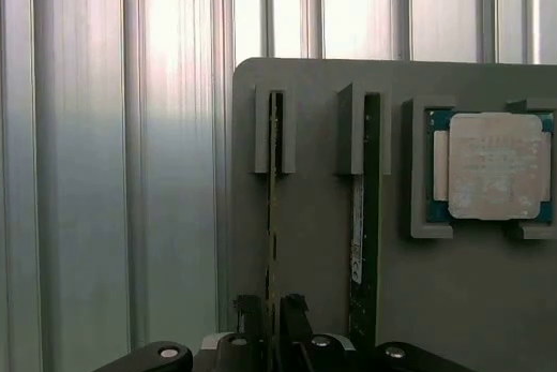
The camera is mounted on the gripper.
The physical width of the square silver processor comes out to 40 millimeters.
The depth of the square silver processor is 168 millimeters.
